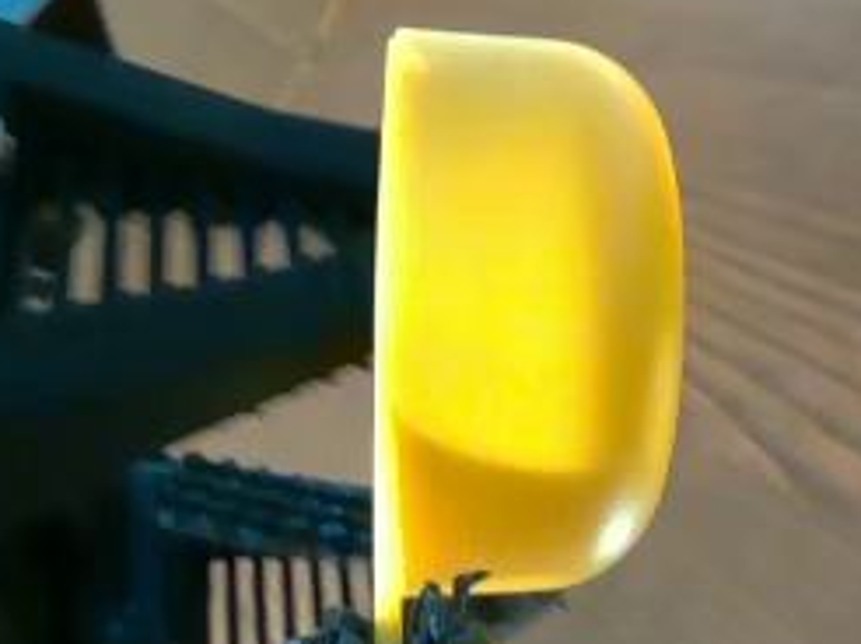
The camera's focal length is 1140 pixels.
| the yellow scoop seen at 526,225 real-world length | 54 millimeters |
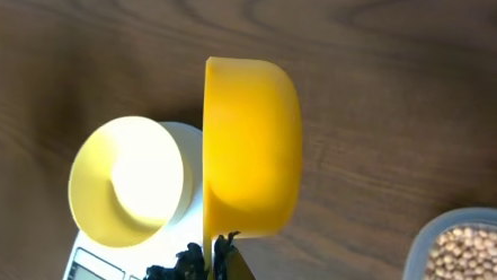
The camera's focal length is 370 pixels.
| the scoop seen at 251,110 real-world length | 54 millimeters |
